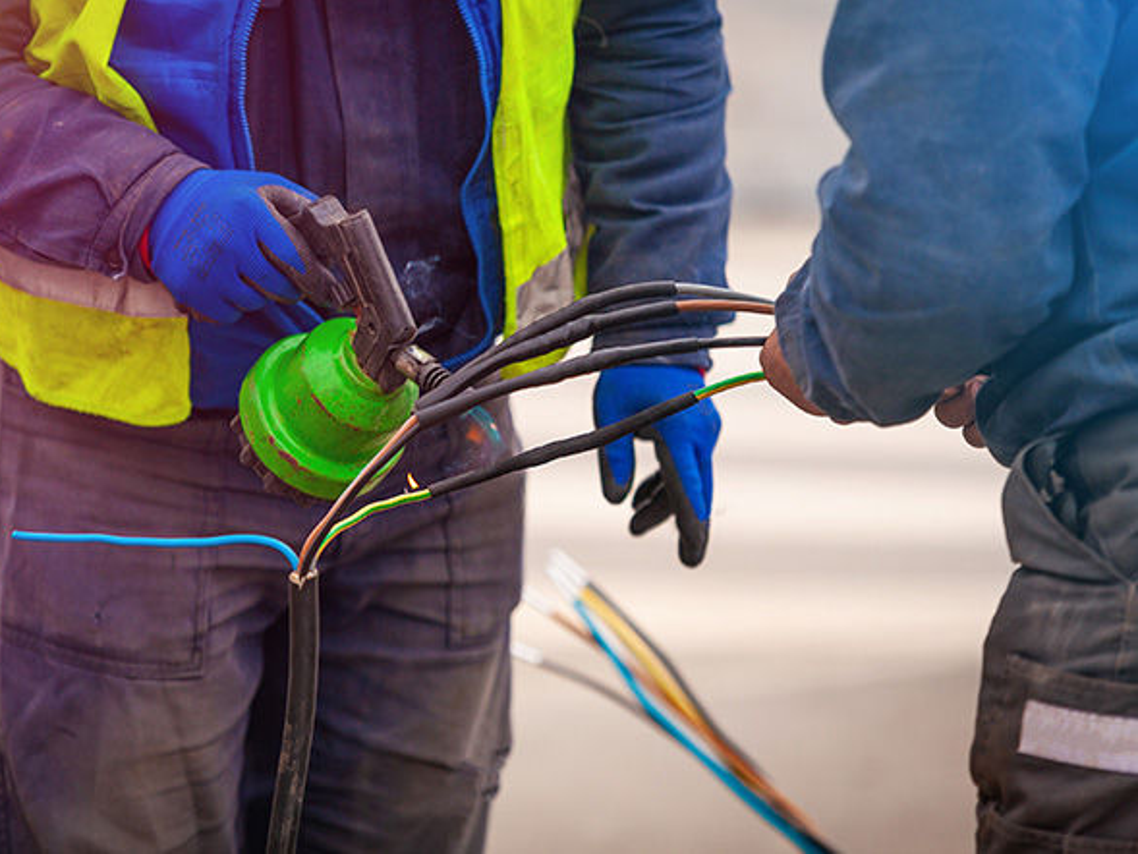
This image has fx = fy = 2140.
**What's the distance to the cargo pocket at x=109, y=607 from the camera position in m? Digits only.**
1.77

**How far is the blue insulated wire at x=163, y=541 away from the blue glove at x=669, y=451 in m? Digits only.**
0.45

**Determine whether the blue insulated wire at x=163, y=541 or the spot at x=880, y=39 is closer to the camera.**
spot at x=880, y=39

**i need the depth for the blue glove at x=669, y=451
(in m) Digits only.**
1.88

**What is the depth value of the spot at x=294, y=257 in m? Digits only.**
1.62

